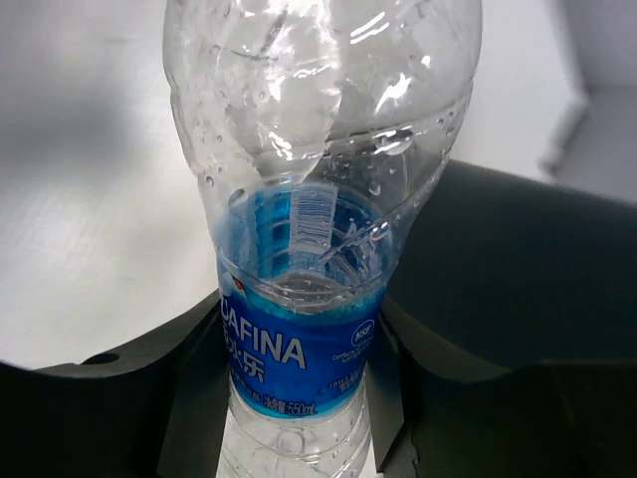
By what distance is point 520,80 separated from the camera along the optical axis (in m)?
0.504

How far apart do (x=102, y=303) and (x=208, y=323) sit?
0.664 ft

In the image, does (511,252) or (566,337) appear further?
(511,252)

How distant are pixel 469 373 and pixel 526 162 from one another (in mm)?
619

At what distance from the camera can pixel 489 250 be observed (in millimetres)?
209

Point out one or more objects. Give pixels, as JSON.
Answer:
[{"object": "clear blue-labelled bottle", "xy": [299, 344]}]

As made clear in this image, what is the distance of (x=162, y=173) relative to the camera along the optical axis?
0.853 feet

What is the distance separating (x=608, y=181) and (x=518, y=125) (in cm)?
14.5

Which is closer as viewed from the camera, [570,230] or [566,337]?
[566,337]

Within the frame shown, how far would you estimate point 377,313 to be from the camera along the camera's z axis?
0.107m

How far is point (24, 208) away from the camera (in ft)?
0.717

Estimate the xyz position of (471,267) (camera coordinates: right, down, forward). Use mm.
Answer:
(82, 12, 210)

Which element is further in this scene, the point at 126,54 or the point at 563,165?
the point at 563,165

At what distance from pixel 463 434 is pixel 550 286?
6.16 inches

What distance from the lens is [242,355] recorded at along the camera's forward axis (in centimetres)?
10.0

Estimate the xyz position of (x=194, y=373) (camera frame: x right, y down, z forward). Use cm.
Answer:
(-2.8, 2.9, 8.8)

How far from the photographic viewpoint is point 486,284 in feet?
0.660

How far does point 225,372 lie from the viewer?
115 millimetres
